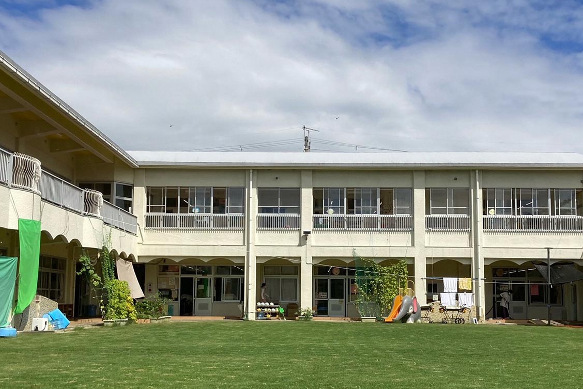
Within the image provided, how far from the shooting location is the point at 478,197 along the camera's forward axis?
105 ft

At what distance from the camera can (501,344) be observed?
17.3 metres

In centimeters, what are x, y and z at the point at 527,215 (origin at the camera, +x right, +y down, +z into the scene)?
(1047, 92, 3246)

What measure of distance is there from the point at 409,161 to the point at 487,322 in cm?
768

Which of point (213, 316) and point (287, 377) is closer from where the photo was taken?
point (287, 377)

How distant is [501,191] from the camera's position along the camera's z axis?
3289 cm

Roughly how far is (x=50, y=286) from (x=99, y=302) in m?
2.46

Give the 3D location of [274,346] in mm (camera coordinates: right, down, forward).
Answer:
(-359, 3261, 15635)

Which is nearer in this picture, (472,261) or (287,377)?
(287,377)

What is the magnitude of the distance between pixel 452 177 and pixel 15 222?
20.0 meters

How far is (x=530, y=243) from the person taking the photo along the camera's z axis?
1268 inches

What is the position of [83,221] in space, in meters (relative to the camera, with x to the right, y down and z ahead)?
(-6.91, 0.89, 24.25)

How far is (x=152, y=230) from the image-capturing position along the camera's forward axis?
32.9 m

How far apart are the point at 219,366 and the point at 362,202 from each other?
22.1 meters

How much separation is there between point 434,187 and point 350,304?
6671mm

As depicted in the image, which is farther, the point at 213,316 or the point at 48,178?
the point at 213,316

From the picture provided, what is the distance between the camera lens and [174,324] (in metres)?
25.5

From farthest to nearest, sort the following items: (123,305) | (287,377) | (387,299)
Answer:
(387,299), (123,305), (287,377)

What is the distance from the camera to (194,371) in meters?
10.9

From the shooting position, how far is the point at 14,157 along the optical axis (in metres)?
18.8

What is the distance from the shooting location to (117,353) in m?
13.7

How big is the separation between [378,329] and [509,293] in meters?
13.5

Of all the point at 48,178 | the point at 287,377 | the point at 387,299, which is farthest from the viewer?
the point at 387,299
